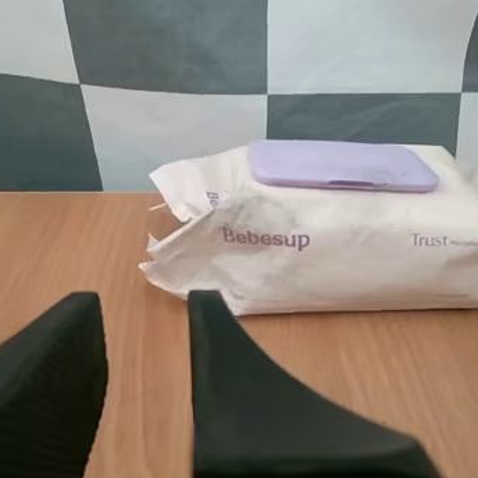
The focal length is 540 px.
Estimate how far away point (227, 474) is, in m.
0.049
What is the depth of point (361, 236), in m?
0.294
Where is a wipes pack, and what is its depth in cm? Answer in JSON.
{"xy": [343, 257], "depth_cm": 29.7}
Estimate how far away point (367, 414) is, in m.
0.267
